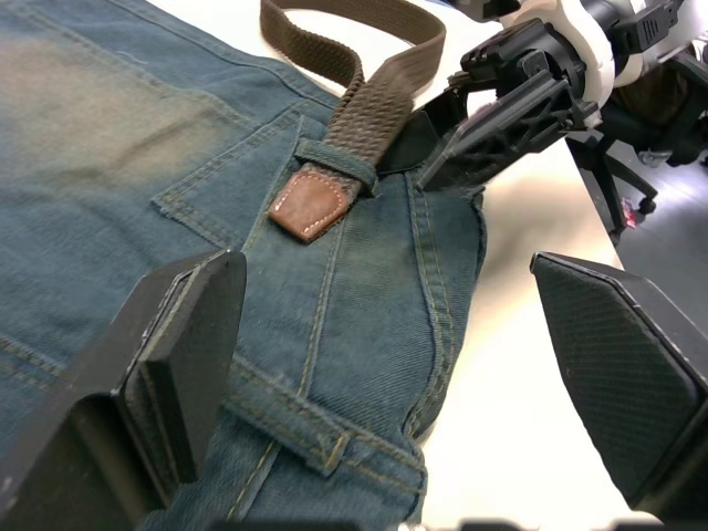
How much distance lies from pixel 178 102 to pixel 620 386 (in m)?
0.277

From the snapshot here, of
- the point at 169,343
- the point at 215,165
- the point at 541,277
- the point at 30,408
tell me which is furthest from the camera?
the point at 215,165

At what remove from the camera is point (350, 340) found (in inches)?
7.00

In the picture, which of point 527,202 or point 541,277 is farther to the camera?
point 527,202

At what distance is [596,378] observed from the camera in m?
0.078

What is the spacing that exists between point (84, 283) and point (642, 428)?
18.2 cm

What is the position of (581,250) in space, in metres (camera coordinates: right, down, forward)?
(0.147, -0.010, 0.280)

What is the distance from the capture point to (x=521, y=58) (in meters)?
0.203

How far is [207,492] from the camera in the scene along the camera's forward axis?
0.127 meters

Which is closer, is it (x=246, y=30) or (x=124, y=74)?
(x=124, y=74)

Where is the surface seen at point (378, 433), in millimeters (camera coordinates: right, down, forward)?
(9, 59, 154)

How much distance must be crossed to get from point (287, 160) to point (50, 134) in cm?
12.2

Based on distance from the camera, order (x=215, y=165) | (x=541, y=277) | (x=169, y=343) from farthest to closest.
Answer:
(x=215, y=165) → (x=541, y=277) → (x=169, y=343)

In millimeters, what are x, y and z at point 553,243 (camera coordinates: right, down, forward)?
(128, -14, 278)

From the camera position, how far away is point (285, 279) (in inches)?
7.36

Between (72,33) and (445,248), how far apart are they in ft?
0.969

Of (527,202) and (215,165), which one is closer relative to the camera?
(215,165)

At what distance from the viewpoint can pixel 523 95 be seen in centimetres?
18.9

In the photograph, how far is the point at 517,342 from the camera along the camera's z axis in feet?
0.710

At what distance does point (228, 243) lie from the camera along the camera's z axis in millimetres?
197

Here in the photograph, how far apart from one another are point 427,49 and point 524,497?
291 millimetres

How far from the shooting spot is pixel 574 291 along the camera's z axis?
8.6 cm

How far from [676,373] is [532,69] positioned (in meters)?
0.178
